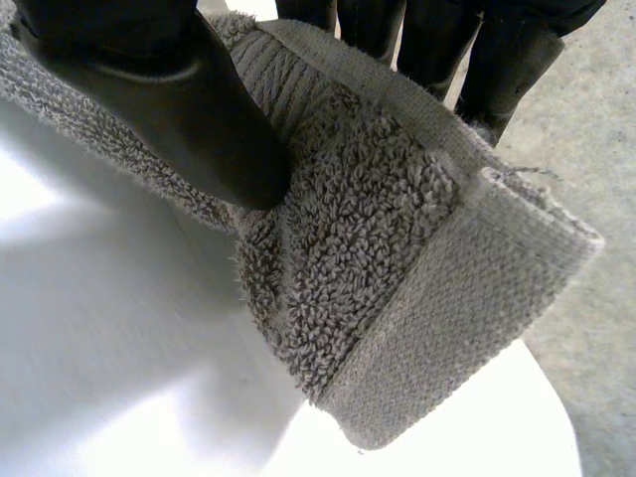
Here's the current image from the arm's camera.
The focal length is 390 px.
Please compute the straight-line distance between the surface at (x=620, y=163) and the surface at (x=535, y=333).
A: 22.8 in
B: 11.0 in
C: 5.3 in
B
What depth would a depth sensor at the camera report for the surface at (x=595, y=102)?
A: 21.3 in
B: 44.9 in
A
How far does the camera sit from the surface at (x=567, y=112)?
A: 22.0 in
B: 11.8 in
A
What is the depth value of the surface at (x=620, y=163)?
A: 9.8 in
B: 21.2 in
B
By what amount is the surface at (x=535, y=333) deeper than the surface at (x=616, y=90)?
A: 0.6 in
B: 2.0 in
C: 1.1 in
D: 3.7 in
D
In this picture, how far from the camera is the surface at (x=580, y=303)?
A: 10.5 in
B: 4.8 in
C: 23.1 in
C
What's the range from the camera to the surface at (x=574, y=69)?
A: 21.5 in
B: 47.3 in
A
